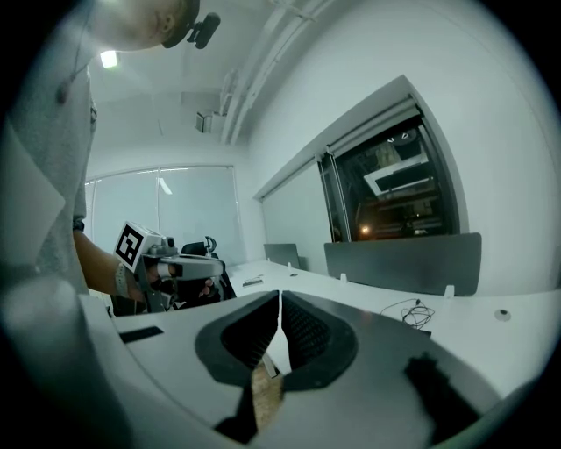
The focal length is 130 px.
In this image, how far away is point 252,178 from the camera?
84.86 inches

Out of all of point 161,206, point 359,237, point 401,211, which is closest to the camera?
point 401,211

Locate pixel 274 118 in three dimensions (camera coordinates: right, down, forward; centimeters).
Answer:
(-8.8, -128.9, 135.3)

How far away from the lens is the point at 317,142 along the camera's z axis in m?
0.941

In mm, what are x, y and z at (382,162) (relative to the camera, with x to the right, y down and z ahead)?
(711, -442, 755)

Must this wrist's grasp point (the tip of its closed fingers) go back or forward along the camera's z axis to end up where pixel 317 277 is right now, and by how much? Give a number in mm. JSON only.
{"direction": "forward", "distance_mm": 819}

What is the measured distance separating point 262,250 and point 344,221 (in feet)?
4.762

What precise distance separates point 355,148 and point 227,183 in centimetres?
185.9

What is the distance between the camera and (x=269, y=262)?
5.553ft

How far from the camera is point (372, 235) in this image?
0.893 meters

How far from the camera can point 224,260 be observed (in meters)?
1.831

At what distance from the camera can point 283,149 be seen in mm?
1260

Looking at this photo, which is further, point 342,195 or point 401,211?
point 342,195

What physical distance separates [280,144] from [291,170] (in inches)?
12.42

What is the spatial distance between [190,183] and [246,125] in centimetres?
156.3

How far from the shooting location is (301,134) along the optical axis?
997 millimetres

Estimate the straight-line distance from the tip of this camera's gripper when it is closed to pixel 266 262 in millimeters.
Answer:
1704

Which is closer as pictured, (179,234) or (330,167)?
(330,167)

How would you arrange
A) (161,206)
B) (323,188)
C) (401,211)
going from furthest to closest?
(161,206) > (323,188) > (401,211)

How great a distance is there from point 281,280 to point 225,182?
176.0 centimetres

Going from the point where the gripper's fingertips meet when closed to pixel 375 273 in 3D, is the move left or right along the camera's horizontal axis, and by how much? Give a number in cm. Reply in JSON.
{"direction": "right", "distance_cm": 48.7}

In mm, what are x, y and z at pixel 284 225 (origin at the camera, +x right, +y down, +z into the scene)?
(30, 9, 1657)

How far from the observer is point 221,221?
189.7 cm

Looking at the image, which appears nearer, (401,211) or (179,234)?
(401,211)

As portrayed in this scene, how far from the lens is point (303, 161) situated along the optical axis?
122.4cm

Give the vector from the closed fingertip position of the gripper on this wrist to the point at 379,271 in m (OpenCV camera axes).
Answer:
(0.494, 0.180, 0.452)

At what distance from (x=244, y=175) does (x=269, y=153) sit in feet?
2.592
